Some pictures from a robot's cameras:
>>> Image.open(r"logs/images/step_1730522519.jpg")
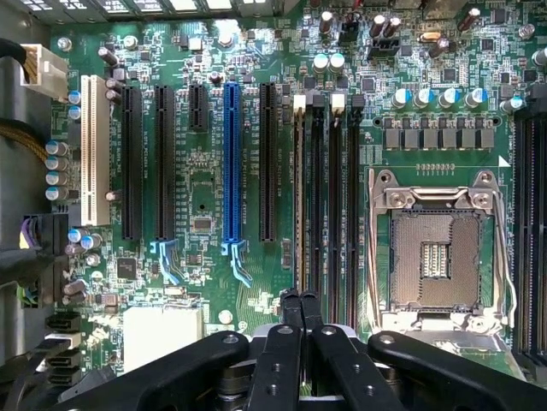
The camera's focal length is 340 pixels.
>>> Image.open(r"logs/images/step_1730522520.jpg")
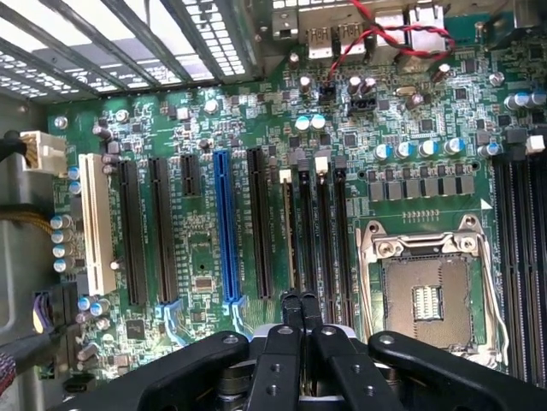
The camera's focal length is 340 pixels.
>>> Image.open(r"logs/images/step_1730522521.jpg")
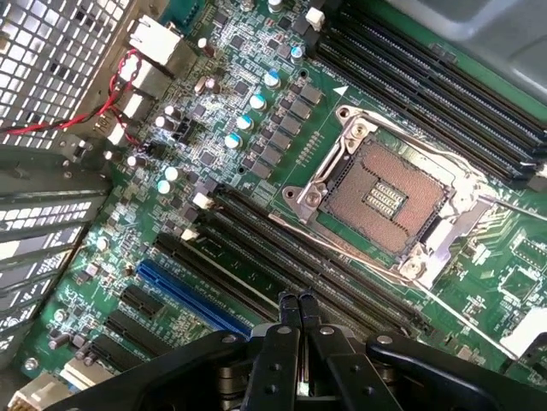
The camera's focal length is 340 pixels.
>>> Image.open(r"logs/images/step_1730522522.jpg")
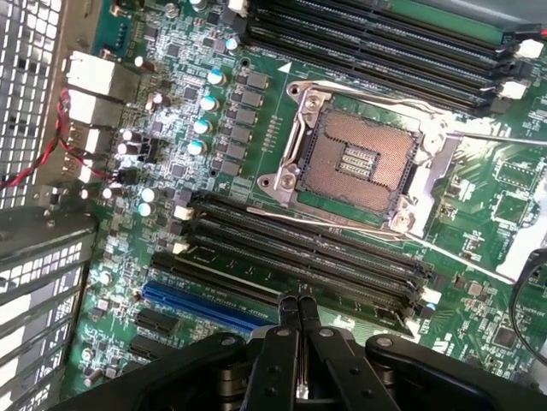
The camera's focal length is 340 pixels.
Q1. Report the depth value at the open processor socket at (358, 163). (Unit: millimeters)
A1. 194

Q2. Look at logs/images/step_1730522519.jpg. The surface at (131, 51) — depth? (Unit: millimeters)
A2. 203

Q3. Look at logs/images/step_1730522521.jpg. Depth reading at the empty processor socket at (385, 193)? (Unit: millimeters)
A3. 195

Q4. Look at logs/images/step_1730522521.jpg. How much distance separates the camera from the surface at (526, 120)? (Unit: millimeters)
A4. 181

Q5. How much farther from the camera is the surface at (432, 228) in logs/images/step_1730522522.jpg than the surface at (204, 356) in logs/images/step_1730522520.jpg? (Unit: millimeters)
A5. 104

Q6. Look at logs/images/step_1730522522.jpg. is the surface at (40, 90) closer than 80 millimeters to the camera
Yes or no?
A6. No

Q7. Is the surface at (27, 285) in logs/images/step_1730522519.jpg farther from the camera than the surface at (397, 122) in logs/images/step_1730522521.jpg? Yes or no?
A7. No

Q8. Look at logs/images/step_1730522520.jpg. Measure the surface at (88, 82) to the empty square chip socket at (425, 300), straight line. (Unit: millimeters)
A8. 236

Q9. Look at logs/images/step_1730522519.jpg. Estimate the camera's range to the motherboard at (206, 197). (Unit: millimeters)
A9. 202

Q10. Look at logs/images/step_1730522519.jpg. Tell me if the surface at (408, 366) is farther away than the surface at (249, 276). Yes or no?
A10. No

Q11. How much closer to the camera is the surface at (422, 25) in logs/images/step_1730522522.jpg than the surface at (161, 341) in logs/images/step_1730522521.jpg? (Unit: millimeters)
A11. 37

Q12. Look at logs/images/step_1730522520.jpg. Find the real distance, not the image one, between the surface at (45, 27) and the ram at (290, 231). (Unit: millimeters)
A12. 152

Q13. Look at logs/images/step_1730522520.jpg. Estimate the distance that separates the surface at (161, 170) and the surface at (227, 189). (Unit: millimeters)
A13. 43

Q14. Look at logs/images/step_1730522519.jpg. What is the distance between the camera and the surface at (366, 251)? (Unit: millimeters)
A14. 194

